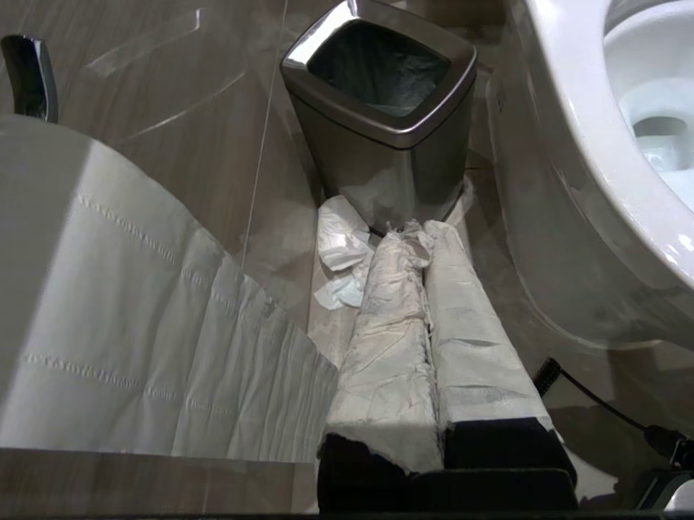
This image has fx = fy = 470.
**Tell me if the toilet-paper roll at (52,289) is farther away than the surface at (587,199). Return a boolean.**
False

